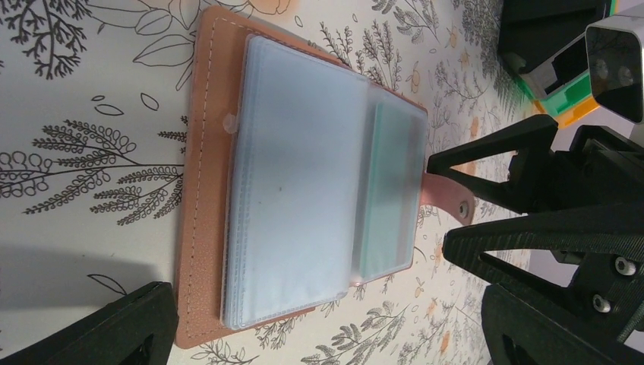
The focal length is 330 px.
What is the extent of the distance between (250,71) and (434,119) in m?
0.161

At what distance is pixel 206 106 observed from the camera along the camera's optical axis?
9.9cm

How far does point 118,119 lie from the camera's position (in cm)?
8.3

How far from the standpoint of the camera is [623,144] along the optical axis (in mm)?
174

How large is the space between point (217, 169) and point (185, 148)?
1.2cm

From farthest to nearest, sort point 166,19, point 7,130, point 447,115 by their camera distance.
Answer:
1. point 447,115
2. point 166,19
3. point 7,130

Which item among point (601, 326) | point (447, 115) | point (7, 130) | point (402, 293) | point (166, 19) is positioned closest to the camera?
point (7, 130)

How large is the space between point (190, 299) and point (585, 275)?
0.522ft

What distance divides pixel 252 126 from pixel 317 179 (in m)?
0.034

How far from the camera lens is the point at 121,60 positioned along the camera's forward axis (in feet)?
0.270

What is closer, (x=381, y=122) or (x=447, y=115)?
(x=381, y=122)

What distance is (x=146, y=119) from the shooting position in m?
0.088

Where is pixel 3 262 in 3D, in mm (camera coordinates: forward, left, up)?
(70, 69, -17)

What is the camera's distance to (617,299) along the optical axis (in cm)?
13.1

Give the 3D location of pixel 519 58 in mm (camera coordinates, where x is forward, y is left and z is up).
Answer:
(316, -191, 119)

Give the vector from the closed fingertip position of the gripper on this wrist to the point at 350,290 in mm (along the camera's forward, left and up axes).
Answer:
(80, -13, -23)

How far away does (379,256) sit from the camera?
0.559ft

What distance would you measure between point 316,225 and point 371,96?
64mm

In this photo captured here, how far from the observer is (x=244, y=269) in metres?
0.109

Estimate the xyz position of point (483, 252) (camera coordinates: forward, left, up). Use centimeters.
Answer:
(15.1, -7.4, -3.3)

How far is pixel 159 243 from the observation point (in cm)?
9.5

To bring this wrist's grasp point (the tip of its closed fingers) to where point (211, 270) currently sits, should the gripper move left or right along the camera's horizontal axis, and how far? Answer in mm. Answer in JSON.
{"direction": "left", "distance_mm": 38}

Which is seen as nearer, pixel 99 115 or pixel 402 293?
pixel 99 115

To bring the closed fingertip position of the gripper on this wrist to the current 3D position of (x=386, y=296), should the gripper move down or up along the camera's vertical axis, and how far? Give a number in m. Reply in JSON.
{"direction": "down", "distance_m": 0.038}

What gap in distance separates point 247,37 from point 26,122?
6.3 centimetres

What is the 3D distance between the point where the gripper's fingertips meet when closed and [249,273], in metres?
0.031

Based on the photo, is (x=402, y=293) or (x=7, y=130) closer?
(x=7, y=130)
